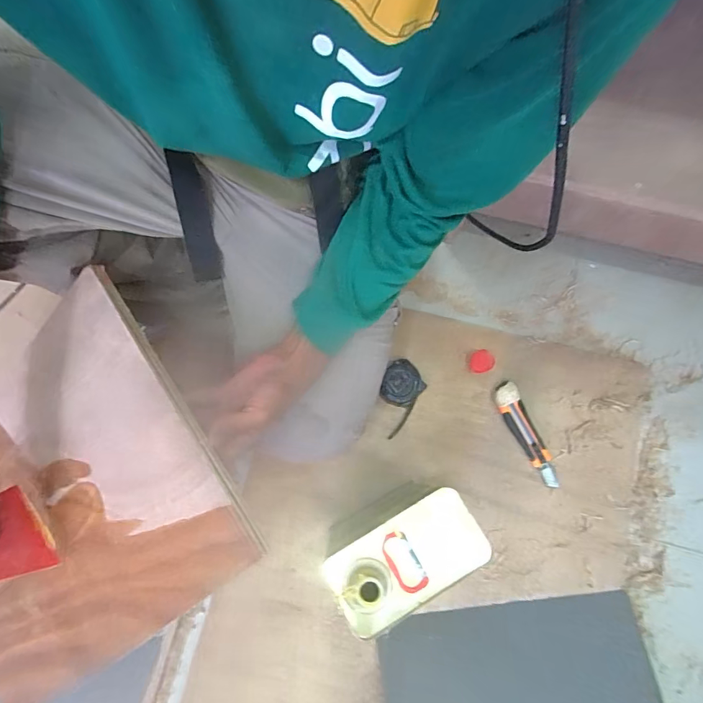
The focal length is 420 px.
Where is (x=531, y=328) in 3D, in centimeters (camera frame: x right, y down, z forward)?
(31.9, -3.8, 77.1)

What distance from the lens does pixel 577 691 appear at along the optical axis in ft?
2.049

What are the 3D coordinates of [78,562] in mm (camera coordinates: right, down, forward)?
(-328, 253, 472)

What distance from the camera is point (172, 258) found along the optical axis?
0.597 meters

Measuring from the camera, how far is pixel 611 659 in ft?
2.060

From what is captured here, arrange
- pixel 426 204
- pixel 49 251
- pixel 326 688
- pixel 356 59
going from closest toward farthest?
1. pixel 356 59
2. pixel 426 204
3. pixel 49 251
4. pixel 326 688

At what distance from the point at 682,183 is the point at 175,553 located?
848 mm

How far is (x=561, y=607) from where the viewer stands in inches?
27.00

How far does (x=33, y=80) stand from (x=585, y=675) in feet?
3.301

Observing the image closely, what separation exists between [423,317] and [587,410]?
31.8 centimetres

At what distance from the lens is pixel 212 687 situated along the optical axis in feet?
1.929

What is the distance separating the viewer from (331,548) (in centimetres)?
65.5

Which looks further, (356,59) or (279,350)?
(279,350)

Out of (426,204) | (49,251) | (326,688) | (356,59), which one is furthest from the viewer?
(326,688)

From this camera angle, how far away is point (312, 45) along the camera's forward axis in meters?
0.276

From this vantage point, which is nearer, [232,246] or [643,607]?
[232,246]

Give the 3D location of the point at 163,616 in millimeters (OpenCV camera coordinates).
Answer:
(-200, 282, 419)

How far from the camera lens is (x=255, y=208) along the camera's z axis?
47.7 cm

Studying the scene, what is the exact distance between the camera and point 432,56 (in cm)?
26.8

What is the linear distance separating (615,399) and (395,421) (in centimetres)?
37.6

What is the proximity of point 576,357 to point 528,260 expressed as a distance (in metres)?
0.191

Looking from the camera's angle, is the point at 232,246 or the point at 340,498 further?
the point at 340,498

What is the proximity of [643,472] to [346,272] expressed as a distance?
2.039 ft
